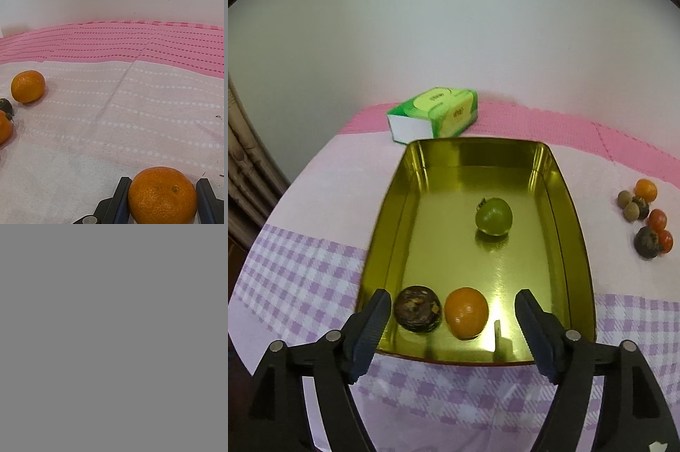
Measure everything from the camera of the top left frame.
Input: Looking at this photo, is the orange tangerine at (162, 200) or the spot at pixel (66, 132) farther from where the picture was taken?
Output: The spot at pixel (66, 132)
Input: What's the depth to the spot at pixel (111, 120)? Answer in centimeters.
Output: Roughly 17 cm
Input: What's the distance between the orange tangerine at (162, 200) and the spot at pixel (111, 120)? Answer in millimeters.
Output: Roughly 95 mm
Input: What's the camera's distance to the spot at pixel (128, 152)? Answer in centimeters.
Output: Roughly 15 cm
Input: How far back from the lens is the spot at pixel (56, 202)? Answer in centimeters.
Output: Roughly 13 cm
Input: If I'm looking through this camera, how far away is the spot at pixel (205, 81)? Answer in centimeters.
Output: Roughly 19 cm
